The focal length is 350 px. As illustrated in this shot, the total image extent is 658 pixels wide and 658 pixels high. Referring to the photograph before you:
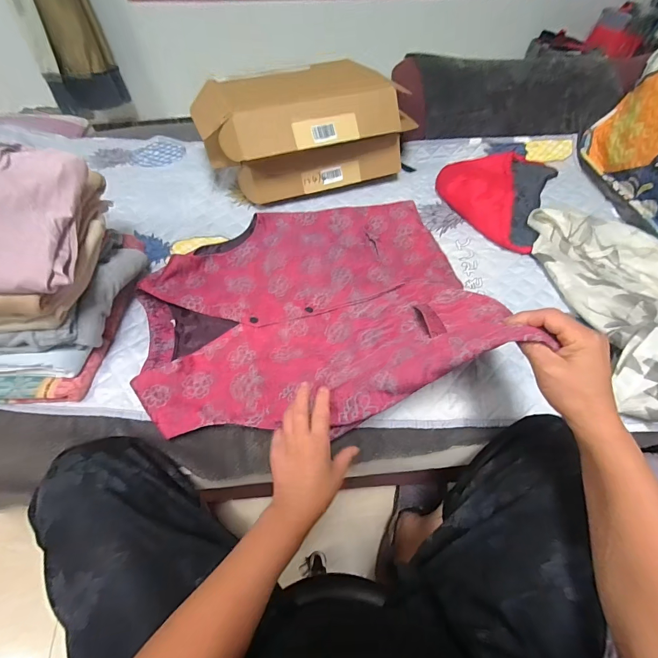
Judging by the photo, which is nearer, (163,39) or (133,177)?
(133,177)

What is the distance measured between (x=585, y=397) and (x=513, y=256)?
18.90 inches

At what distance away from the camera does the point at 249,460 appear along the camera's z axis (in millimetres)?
520

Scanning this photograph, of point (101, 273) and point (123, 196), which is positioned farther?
point (123, 196)

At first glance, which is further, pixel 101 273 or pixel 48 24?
pixel 48 24

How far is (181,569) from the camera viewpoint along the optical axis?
1.375 ft

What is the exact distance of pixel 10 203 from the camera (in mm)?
467

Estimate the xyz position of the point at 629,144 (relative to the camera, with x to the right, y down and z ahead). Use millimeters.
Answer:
(777, -475, 906)

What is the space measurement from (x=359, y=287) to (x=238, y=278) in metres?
0.240

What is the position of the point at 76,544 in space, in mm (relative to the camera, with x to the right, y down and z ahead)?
(-263, 225, 366)

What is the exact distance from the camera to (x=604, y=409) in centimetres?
33.0

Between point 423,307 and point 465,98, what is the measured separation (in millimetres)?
884

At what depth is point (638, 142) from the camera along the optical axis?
886mm

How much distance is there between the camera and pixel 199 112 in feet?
2.658

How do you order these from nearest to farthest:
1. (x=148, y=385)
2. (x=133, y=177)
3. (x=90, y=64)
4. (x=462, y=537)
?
(x=462, y=537) → (x=148, y=385) → (x=133, y=177) → (x=90, y=64)

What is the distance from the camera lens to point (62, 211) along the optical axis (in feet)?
1.649

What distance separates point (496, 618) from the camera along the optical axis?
1.242 ft

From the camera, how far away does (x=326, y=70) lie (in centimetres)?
90.1

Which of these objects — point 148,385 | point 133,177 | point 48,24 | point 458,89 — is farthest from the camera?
point 48,24

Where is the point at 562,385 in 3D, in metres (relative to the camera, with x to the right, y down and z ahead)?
(0.226, 0.054, 0.340)

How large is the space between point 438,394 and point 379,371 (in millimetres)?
142

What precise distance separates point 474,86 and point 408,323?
93.6cm

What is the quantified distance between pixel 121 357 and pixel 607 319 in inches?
32.28
